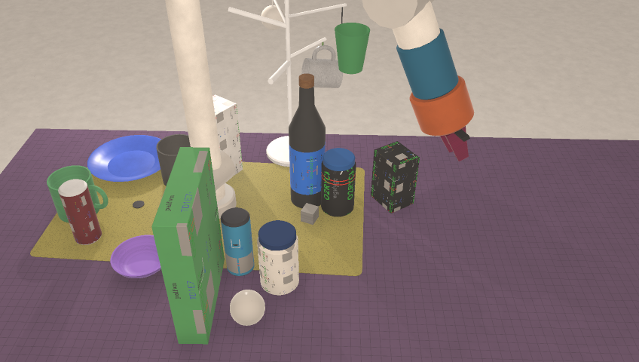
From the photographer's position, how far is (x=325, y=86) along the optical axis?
1.349 metres

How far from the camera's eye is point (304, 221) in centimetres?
122.6

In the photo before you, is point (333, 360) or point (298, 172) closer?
point (333, 360)

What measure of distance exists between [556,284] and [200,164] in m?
0.699

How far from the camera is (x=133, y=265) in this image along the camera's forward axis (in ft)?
3.666

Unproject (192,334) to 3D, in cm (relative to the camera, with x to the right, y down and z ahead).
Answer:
(-21.3, 25.7, 96.2)

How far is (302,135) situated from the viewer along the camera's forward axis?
1.149 meters

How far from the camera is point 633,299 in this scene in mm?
1062

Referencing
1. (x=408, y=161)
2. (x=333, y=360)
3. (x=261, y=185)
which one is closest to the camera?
(x=333, y=360)

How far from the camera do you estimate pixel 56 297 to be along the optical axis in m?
1.059

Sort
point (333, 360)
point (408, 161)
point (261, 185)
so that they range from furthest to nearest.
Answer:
point (261, 185) → point (408, 161) → point (333, 360)

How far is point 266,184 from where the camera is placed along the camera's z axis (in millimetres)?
1332

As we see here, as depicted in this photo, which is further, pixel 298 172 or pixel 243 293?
pixel 298 172

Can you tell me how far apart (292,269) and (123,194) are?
1.618 feet

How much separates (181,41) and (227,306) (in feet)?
1.575

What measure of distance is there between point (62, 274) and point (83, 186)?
17.3cm

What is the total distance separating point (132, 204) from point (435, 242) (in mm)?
660

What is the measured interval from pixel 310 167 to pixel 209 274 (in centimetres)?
33.2

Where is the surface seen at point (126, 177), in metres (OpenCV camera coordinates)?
(-0.449, -0.008, 1.340)

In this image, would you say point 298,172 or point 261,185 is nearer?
point 298,172

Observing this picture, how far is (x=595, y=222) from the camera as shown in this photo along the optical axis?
48.52 inches

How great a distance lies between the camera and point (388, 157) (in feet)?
3.936

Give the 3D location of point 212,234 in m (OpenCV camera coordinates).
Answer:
(-0.188, 0.095, 1.011)
